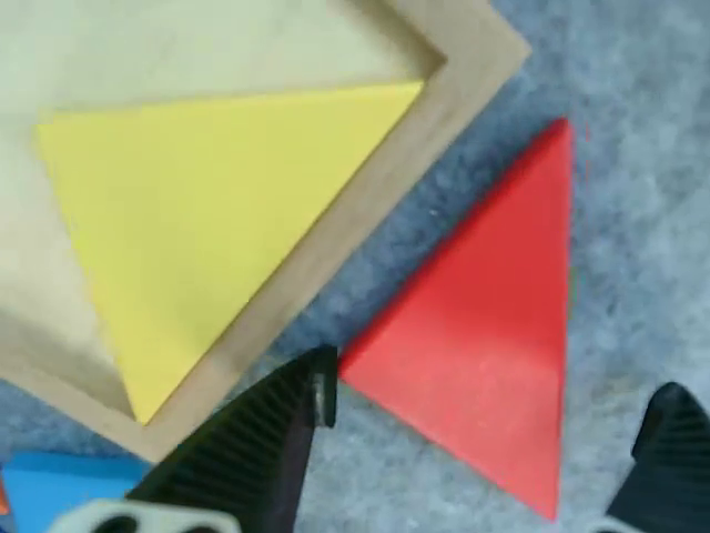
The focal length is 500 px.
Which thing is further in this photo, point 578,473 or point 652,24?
point 578,473

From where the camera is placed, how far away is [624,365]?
0.115 meters

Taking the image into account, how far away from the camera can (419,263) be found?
0.106m

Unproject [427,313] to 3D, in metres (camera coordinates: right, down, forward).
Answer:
(0.012, 0.010, 0.102)

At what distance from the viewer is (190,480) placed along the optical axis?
0.265 feet

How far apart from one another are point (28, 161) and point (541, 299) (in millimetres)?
104

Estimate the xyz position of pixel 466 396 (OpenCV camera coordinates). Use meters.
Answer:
(0.022, 0.028, 0.110)

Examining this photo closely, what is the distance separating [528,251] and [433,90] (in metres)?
0.035

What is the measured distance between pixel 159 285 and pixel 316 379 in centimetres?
3.8

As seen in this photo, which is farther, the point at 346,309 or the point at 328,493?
the point at 328,493

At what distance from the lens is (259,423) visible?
0.093m

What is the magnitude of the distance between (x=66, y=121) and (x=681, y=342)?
0.431 feet

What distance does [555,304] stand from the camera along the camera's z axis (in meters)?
0.100

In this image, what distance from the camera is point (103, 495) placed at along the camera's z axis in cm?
12.6

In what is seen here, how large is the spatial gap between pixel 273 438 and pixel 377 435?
1.62 inches

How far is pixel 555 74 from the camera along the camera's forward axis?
3.59 inches

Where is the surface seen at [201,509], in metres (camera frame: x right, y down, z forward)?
(-0.025, 0.037, 0.077)

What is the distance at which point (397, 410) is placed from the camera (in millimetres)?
112

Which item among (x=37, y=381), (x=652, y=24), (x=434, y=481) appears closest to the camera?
(x=652, y=24)

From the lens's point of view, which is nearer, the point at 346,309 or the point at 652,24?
the point at 652,24

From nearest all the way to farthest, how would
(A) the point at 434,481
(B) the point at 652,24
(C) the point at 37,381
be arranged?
1. (B) the point at 652,24
2. (C) the point at 37,381
3. (A) the point at 434,481

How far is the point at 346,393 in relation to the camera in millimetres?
120

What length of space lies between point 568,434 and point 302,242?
0.267ft
